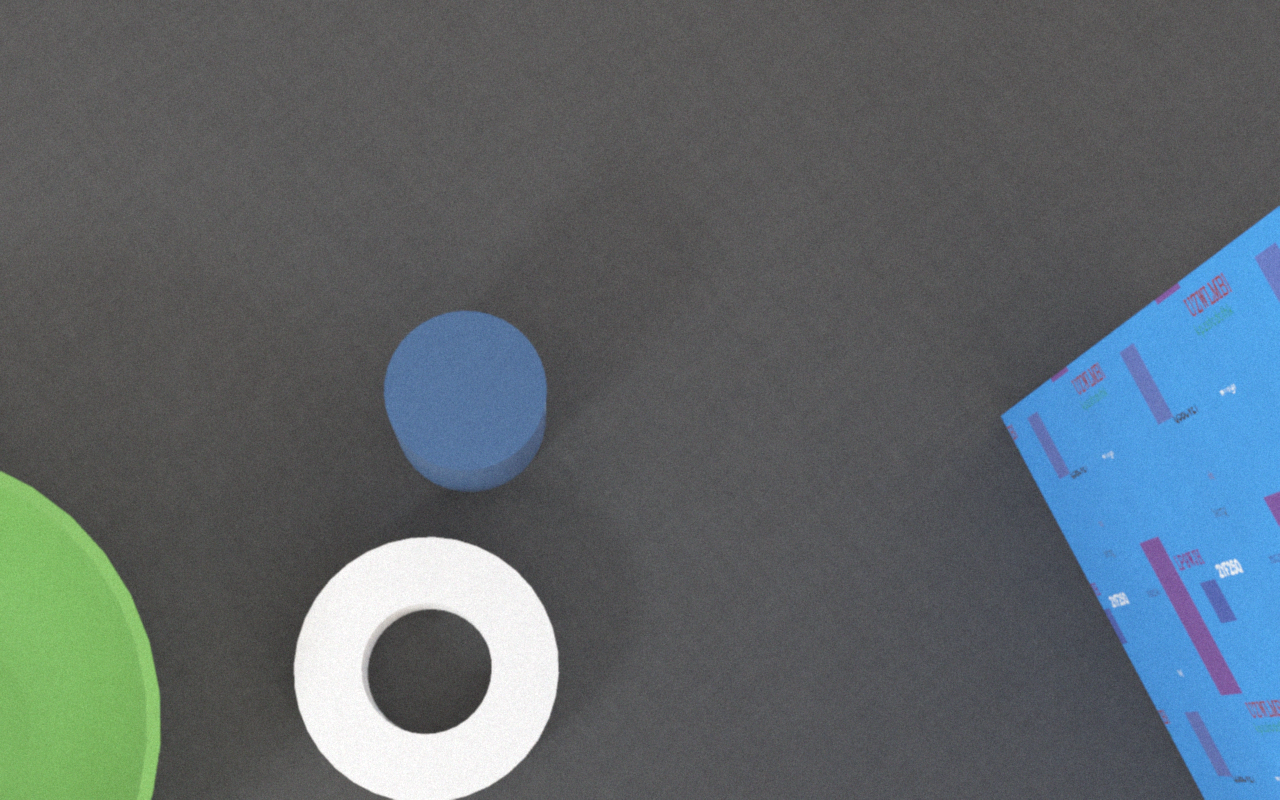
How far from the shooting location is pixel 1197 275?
37.5 centimetres

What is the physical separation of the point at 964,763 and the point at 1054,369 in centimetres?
10.6

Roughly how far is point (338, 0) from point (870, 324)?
0.548 feet

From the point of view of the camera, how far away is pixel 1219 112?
0.55 metres

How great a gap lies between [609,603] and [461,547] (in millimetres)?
44

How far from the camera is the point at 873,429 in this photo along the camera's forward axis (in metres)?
0.53

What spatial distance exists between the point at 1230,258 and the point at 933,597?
0.18 metres

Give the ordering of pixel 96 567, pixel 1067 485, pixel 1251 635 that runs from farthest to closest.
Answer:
pixel 1067 485
pixel 96 567
pixel 1251 635

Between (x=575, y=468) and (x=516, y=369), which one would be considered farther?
(x=575, y=468)

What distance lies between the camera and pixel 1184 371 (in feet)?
1.32

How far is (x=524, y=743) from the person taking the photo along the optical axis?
19.39 inches

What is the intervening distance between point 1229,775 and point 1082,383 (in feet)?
0.35

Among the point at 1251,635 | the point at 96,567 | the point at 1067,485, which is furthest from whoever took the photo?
the point at 1067,485

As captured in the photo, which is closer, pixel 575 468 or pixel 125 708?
pixel 125 708

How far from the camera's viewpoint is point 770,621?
20.47 inches

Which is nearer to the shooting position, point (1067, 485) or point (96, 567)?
point (96, 567)

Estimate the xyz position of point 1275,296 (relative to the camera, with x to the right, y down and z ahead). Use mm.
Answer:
(110, -18, 349)

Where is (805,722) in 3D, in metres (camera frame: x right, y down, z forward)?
(0.042, 0.082, 0.516)

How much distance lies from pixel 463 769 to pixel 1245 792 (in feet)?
0.62

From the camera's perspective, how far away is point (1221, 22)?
1.823 ft

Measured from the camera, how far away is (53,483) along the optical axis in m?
0.52

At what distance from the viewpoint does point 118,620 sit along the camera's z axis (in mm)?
479

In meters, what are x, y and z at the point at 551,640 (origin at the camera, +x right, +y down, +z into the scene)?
(-0.022, 0.059, 0.497)
